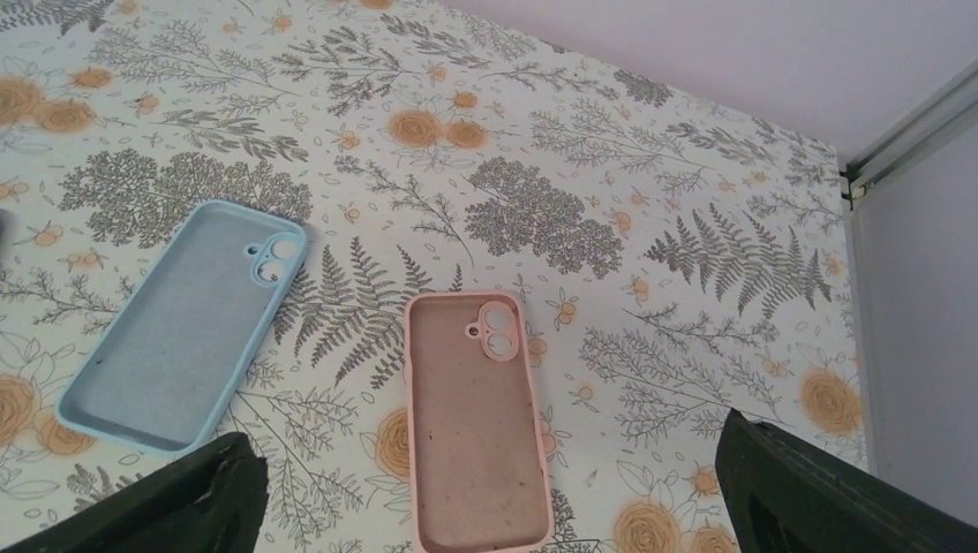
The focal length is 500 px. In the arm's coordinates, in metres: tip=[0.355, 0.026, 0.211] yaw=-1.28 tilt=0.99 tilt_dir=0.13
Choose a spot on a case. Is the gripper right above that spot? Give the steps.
Case: pixel (157, 377)
Going straight down, the gripper lands at: (421, 525)
Offset right in the picture ≈ -0.151 m
Offset up in the picture ≈ 0.070 m
Picture right, in the arm's axes = (cos(yaw), sin(yaw)) = (cos(-1.28), sin(-1.28)) = (0.287, -0.958)
Picture up, in the arm's axes = (-sin(yaw), cos(yaw)) = (0.958, 0.287)
Move = offset right × picture right + offset up × picture up = -0.151 × (0.287, -0.958) + 0.070 × (0.958, 0.287) = (0.024, 0.165) m
New position = tip + move = (0.355, 0.026) + (0.024, 0.165) = (0.379, 0.191) m
Distance to move = √(0.024² + 0.165²) = 0.167 m
Lined up (within 0.02 m)? 0.167 ≥ 0.02, so no
